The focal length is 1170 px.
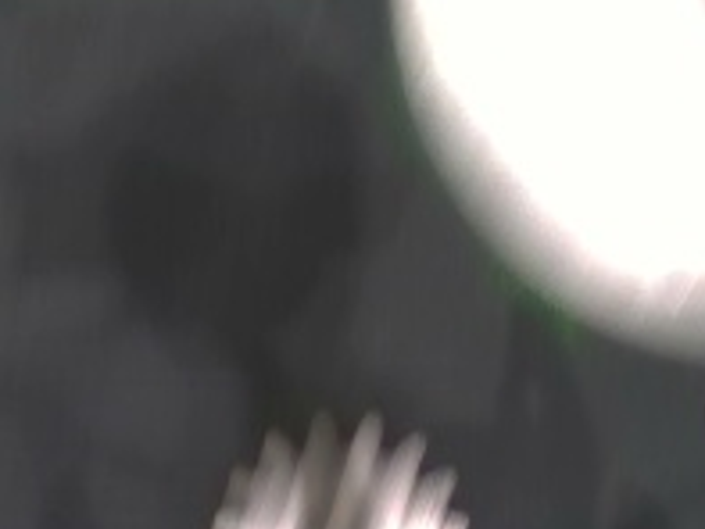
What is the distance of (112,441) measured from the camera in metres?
0.20

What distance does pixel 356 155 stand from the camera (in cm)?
20.7

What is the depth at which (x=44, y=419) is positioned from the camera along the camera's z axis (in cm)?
20.1

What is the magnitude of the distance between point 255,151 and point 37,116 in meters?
0.04

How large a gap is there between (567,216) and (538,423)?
0.04 m

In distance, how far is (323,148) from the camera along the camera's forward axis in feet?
0.68

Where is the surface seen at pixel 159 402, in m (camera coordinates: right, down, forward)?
(-0.035, 0.025, 0.205)

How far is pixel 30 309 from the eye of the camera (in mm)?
199

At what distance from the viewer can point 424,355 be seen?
8.38 inches

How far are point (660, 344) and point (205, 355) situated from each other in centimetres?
7.9

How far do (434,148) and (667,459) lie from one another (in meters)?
0.07

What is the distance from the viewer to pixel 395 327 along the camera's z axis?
211 millimetres

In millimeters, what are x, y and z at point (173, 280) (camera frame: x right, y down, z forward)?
(-32, 3, 203)

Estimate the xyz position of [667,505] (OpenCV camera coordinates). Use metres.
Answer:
(0.058, 0.046, 0.225)

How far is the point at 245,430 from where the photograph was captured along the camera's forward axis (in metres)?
0.21

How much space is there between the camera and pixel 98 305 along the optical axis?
0.660 feet
